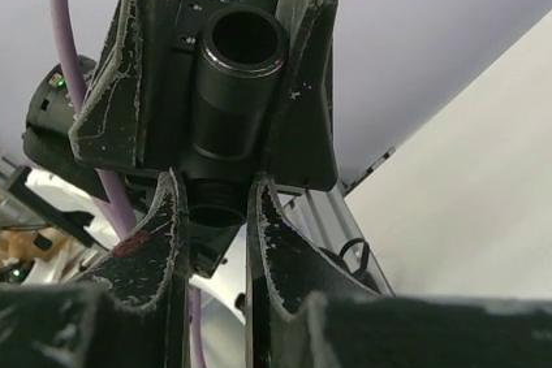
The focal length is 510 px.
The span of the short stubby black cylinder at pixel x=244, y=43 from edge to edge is 1.9 cm.
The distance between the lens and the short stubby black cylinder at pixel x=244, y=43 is 12.5 cm.
